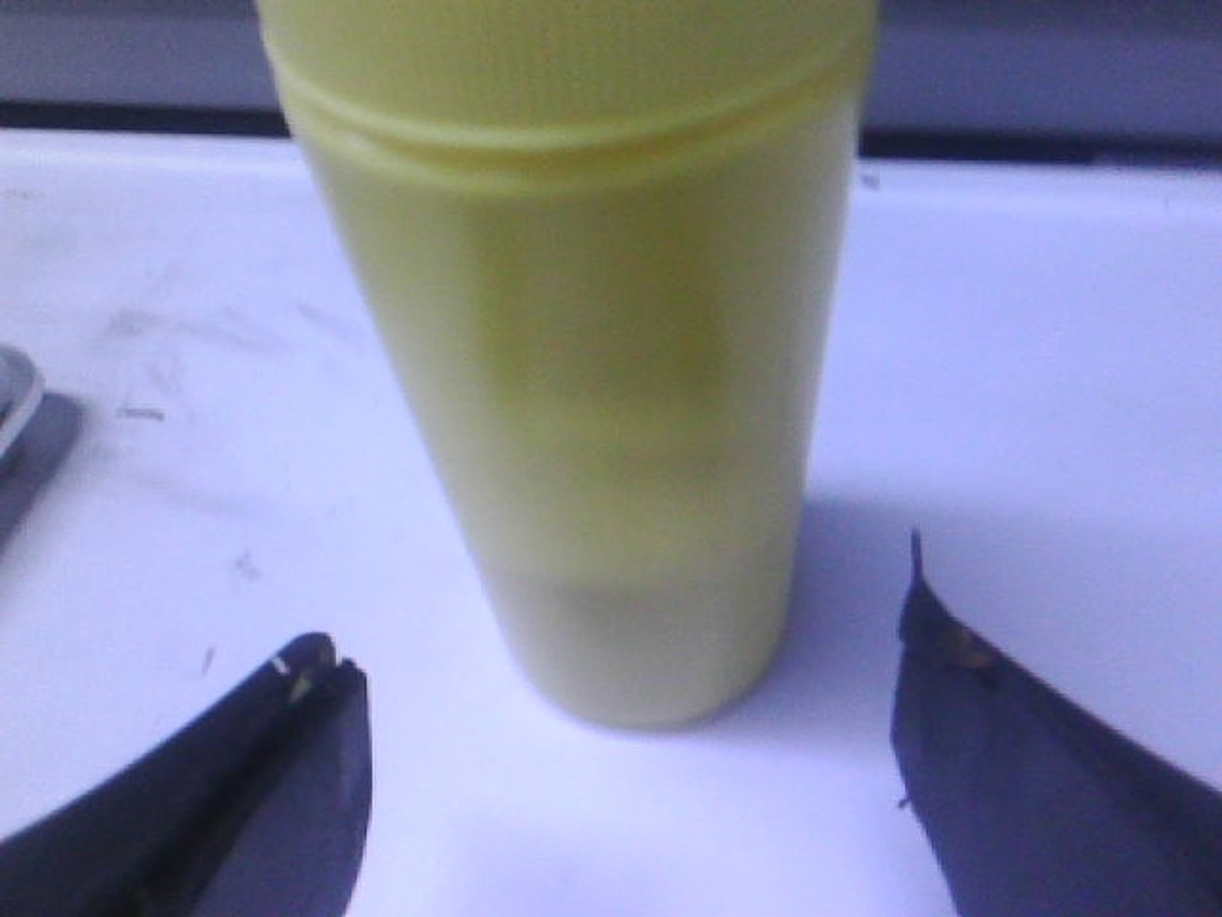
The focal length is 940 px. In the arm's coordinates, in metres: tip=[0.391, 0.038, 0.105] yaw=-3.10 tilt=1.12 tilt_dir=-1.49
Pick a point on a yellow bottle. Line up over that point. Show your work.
Yellow bottle: at (587, 195)
Going straight down, the gripper lands at: (665, 908)
Offset right in the image ≈ 0.001 m
Offset up in the image ≈ 0.022 m
Image right, in the arm's axes = (cos(yaw), sin(yaw)) = (cos(-3.10), sin(-3.10)) = (-0.999, -0.042)
Image up, in the arm's axes = (-sin(yaw), cos(yaw)) = (0.042, -0.999)
Move = offset right × image right + offset up × image up = 0.001 × (-0.999, -0.042) + 0.022 × (0.042, -0.999) = (0.000, -0.022) m
New position = tip + move = (0.391, 0.038) + (0.000, -0.022) = (0.391, 0.016) m
Length of the move = √(0.000² + (-0.022)²) = 0.022 m
Already lined up (within 0.02 m)? 0.022 ≥ 0.02, so no
